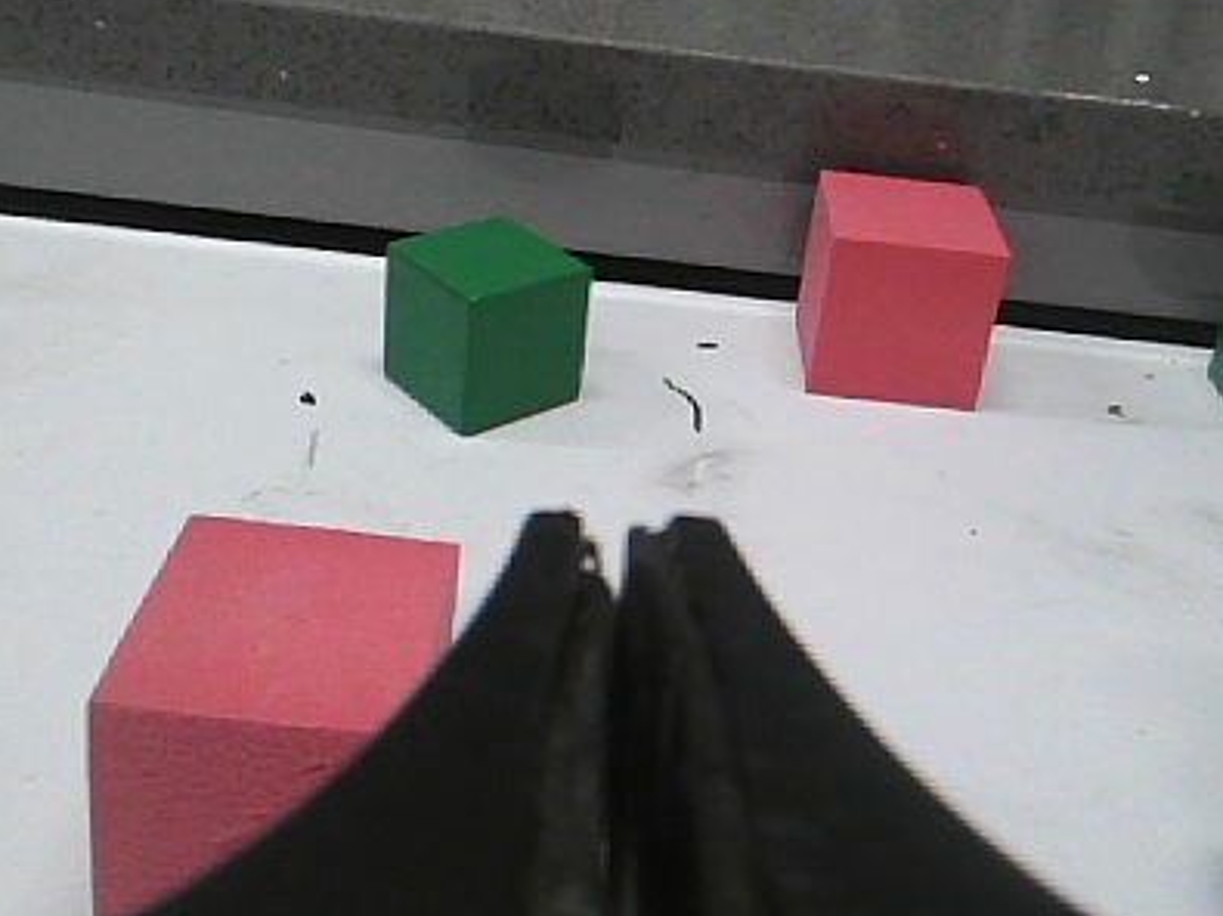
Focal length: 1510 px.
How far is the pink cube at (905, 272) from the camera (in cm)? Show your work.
Actual size ≈ 8.0 cm
Edges: (891, 401), (916, 179)
Size in pixels = √((916 - 891)² + (401 - 179)²) = 223 px
Depth = focal length × actual size / size in pixels = 1510 × 8.0 / 223 = 54.2 cm
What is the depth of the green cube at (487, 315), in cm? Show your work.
Actual size ≈ 6.8 cm
Edges: (487, 221), (487, 428)
Size in pixels = 428 - 221 = 207 px
Depth = focal length × actual size / size in pixels = 1510 × 6.8 / 207 = 49.6 cm
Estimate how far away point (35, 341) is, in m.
0.50
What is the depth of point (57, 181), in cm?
58.2
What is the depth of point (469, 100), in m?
0.56
